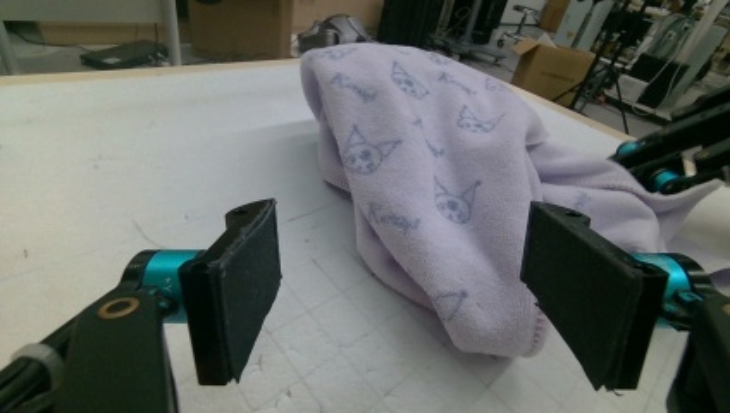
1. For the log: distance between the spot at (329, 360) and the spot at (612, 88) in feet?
10.7 feet.
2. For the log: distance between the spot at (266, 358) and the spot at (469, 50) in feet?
12.2 feet.
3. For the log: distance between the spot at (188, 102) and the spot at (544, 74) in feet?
8.9 feet.
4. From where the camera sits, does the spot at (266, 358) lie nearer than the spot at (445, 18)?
Yes.
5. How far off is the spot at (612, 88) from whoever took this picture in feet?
8.9 feet.
